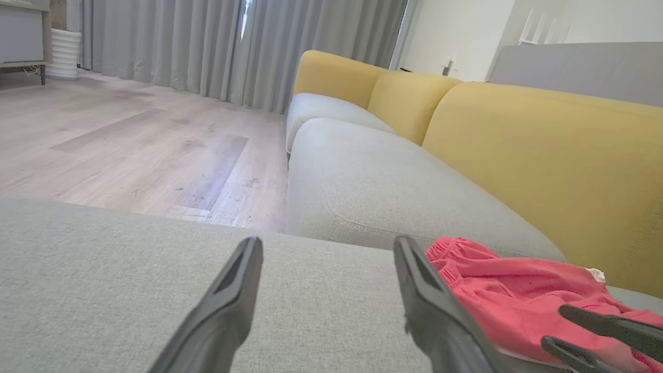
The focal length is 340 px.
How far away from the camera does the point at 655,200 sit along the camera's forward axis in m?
0.619

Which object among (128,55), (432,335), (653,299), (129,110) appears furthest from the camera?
(128,55)

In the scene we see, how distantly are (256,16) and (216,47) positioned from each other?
48.2 centimetres

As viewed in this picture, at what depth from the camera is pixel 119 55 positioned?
321.6cm

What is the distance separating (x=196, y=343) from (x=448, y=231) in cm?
60.8

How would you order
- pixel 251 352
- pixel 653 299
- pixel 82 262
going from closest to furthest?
pixel 251 352, pixel 82 262, pixel 653 299

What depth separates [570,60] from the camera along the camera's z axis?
1.295 m

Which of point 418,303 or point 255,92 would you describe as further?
point 255,92

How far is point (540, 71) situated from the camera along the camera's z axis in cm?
144.3

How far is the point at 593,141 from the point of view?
30.44 inches

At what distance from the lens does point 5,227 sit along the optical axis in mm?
287

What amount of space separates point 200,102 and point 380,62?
181.3 centimetres

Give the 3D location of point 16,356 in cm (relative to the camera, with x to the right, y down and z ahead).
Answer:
(-17.7, 9.5, 17.0)

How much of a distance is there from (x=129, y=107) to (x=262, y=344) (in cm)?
255.4

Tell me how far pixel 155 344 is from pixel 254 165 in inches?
64.45

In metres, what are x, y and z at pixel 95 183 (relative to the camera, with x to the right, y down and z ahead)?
(-0.838, -0.013, 1.172)

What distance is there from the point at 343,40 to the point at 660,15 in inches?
101.19

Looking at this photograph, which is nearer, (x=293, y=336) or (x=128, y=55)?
(x=293, y=336)

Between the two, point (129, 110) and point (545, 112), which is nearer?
point (545, 112)

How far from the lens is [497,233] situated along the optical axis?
0.663 meters

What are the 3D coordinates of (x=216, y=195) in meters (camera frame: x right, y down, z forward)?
(-0.455, 0.036, 1.329)

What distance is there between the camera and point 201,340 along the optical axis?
0.066 metres

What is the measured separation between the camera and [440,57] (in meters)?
2.395
